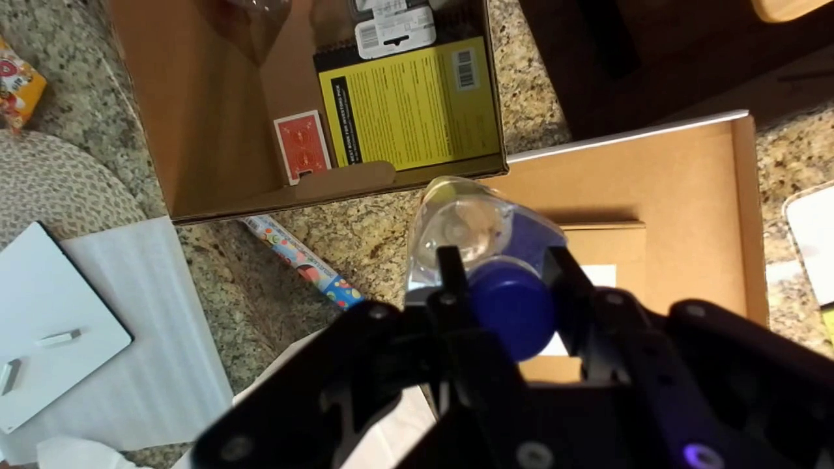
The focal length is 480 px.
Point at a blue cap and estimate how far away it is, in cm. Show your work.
Pixel: (511, 306)
Endpoints: (480, 268), (547, 343)
Size in the image = √((547 - 480)² + (343 - 268)²) = 101 px
Physical size ≈ 3.1 cm
Distance from the camera = focal length × physical size / size in the image = 480 × 3.1 / 101 = 14.7 cm
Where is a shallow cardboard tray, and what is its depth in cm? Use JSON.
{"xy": [690, 189], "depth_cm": 59.8}
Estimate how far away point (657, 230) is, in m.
0.617
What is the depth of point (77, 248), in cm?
62.1
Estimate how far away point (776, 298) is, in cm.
61.6
